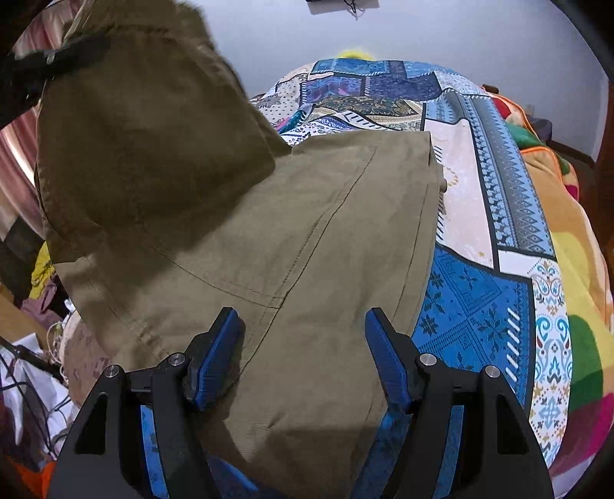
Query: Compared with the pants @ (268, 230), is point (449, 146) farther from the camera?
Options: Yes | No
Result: Yes
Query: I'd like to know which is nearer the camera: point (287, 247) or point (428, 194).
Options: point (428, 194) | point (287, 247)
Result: point (287, 247)
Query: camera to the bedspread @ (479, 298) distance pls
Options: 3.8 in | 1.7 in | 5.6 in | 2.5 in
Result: 5.6 in
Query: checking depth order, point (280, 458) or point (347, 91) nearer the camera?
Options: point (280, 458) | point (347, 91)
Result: point (280, 458)
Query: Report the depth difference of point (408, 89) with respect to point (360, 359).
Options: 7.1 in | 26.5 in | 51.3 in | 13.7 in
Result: 13.7 in
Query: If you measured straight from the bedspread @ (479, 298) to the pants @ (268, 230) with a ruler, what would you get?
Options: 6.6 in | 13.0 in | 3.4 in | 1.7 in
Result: 6.6 in
